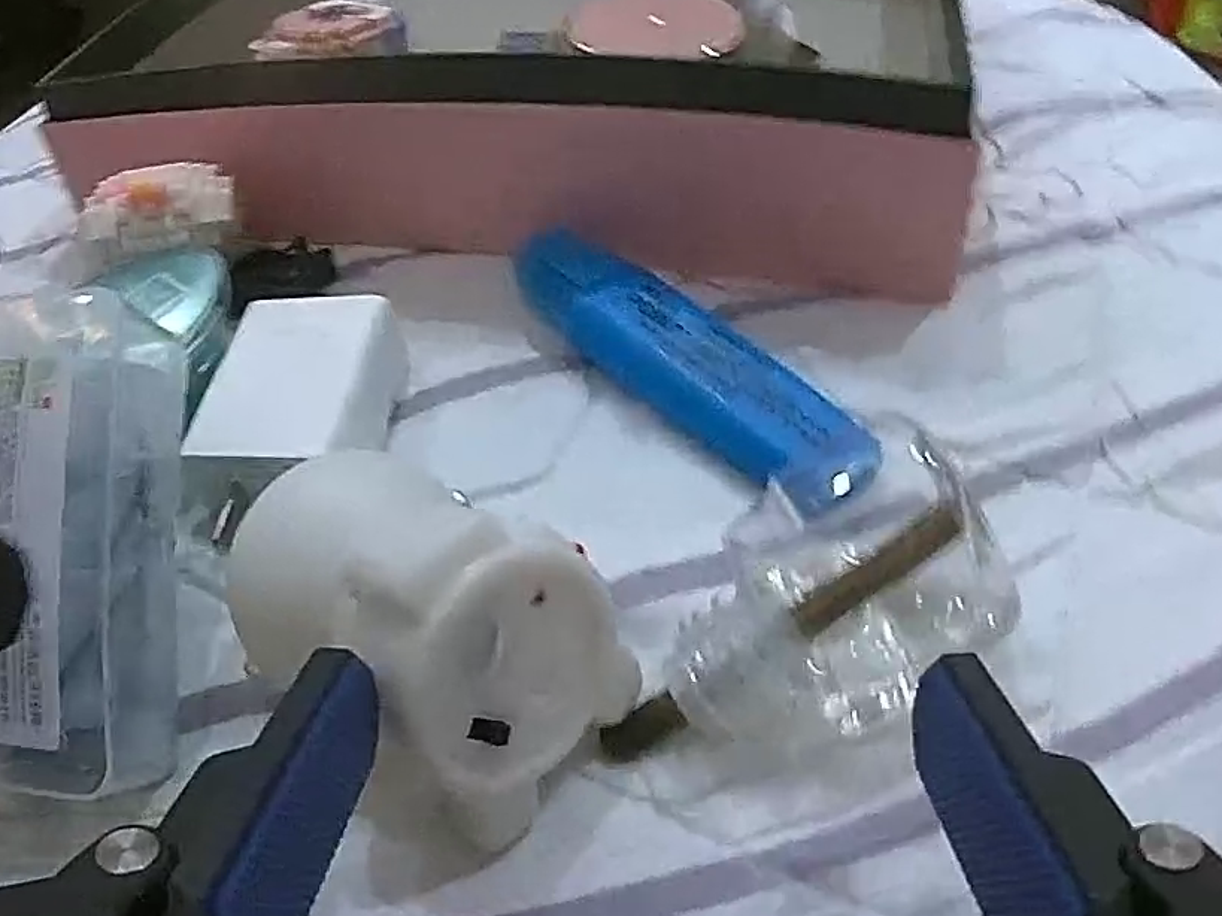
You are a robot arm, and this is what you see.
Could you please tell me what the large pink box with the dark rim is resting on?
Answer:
The pink box is resting on a white cloth with purplish-grey stripes.
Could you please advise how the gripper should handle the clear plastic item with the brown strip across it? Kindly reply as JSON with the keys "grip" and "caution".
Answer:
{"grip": "close the jaws gently around its sides", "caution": "avoid squeezing hard, as the clear plastic may crack or slip"}
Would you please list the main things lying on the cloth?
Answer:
Pink box, highlighter-like blue object, white animal figure, white block, clear plastic items
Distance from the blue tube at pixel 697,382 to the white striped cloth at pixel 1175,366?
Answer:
12.1 cm
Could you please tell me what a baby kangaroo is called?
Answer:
A joey
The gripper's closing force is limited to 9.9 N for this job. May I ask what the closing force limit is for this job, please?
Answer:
The closing force is limited to 9.9 N.
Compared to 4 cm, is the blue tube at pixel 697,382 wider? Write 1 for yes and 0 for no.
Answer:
0
